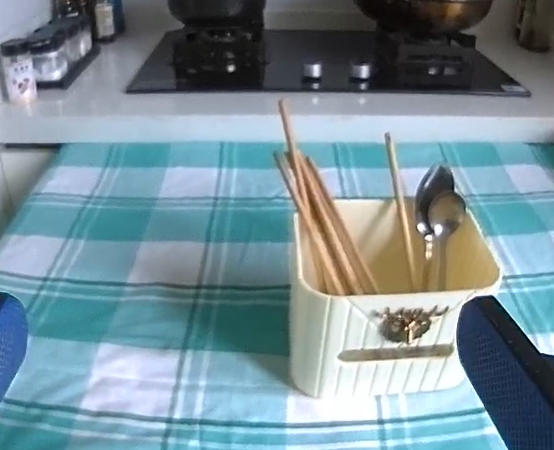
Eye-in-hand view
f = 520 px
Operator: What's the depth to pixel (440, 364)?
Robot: 414mm.
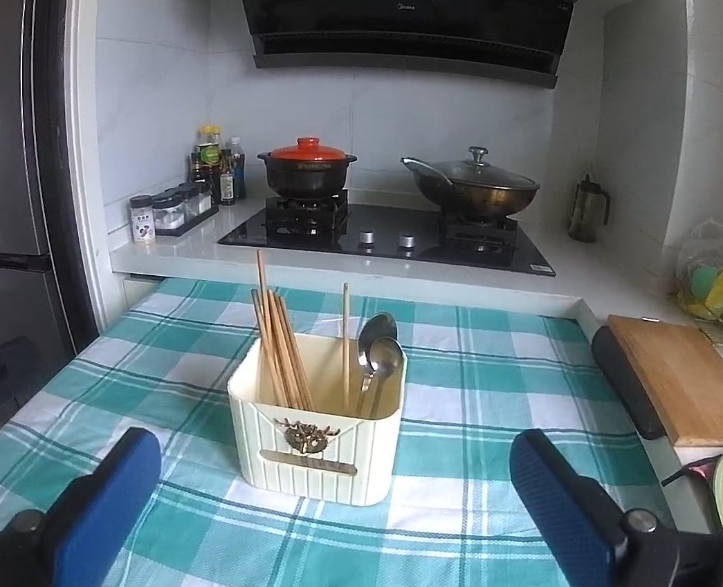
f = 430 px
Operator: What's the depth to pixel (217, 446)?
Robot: 459mm.
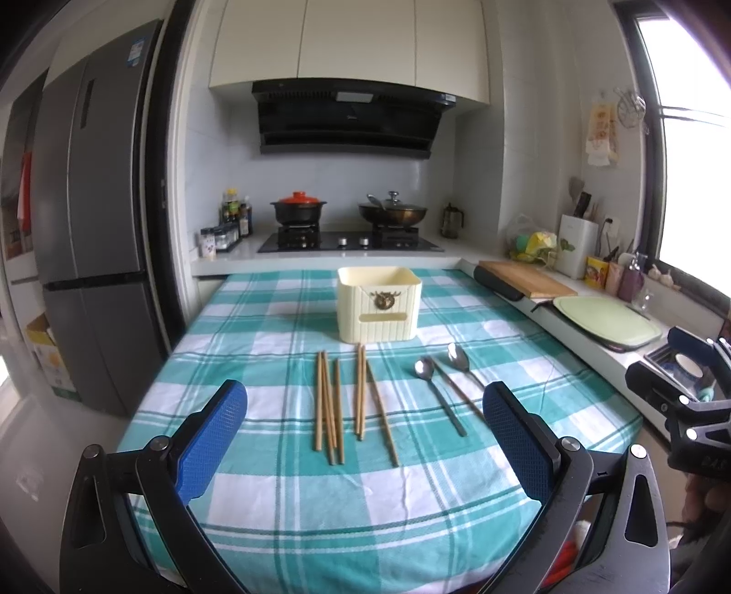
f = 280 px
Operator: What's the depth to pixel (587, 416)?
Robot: 339mm.
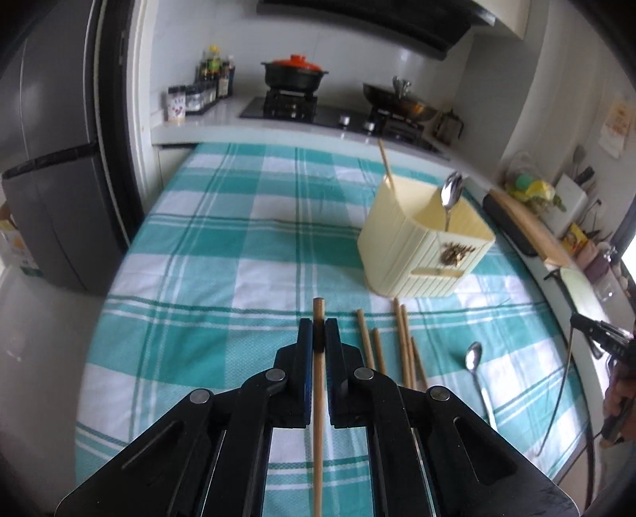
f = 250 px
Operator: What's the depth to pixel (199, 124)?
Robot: 545mm.
